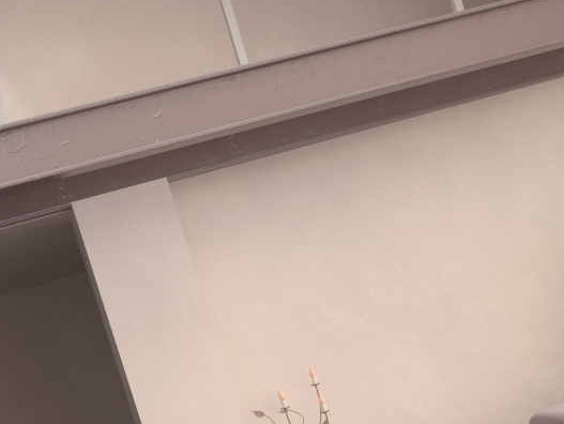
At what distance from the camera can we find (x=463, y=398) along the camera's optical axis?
438 centimetres

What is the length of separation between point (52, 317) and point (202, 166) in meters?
2.56

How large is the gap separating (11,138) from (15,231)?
878 mm

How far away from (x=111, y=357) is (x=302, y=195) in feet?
8.52

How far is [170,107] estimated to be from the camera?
3.59 m

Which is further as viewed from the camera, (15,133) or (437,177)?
(437,177)

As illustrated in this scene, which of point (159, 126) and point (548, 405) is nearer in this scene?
point (159, 126)

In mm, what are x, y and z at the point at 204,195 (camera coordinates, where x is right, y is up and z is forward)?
(-331, 63, 4284)

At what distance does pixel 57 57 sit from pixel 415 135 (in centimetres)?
255

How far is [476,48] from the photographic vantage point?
3.88 m

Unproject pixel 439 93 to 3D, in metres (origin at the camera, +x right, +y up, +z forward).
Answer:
(0.71, 0.51, 4.58)

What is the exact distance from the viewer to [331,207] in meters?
4.40

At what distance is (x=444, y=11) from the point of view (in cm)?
670

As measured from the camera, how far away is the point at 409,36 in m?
3.83

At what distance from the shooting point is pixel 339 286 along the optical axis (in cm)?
434

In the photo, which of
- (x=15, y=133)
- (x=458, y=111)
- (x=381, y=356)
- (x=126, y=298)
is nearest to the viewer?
(x=15, y=133)

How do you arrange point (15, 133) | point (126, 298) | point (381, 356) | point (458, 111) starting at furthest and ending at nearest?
point (458, 111) > point (381, 356) > point (126, 298) > point (15, 133)

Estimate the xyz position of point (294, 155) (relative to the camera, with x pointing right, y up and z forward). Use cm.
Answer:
(6, 23, 440)

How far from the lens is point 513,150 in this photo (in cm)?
463

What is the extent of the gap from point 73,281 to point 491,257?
3.05 m

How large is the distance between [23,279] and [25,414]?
3.15 feet

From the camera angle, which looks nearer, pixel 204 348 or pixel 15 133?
pixel 15 133

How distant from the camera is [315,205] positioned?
14.4 feet
